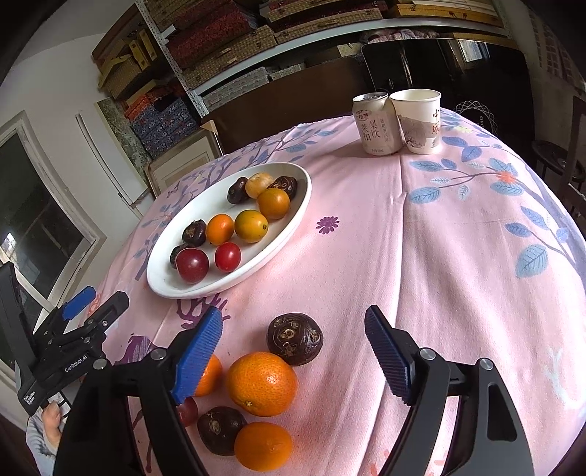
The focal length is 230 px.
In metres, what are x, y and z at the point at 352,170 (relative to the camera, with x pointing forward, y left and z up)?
(0.295, -0.081, 0.110)

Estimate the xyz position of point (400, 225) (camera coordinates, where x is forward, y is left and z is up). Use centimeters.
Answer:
(19.7, -10.0, 2.3)

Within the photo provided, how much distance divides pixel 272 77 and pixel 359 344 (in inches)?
48.24

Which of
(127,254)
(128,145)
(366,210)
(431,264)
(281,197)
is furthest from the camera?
(128,145)

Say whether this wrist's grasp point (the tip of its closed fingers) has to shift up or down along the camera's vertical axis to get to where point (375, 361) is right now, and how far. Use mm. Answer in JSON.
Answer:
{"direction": "down", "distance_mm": 37}

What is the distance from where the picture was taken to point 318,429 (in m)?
0.11

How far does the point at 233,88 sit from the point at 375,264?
1.24 metres

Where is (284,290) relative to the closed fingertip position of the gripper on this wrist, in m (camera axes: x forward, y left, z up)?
(0.076, 0.011, -0.001)

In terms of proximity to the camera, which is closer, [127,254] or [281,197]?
[281,197]

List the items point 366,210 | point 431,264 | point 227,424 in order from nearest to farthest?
point 227,424 → point 431,264 → point 366,210

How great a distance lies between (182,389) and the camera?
6.1cm

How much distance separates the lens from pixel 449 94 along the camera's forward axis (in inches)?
29.11

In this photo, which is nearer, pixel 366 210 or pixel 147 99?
pixel 366 210

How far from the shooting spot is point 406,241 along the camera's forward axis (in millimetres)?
183

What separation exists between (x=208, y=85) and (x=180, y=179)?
720 mm

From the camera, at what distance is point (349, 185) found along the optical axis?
273mm

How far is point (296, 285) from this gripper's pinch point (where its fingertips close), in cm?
7.4

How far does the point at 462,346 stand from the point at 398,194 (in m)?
0.17

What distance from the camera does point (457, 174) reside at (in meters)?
0.20

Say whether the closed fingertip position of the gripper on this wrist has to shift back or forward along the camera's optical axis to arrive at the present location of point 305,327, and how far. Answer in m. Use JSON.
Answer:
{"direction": "forward", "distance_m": 0.020}

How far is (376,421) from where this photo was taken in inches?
3.96

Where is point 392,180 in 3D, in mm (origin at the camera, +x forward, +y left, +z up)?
(247, -119, 84)

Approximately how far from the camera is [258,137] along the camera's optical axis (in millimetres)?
1089

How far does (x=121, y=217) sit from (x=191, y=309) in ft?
4.55

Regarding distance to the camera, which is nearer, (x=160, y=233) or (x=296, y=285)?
(x=296, y=285)

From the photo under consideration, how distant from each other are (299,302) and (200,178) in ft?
1.64

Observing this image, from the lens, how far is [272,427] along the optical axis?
105 millimetres
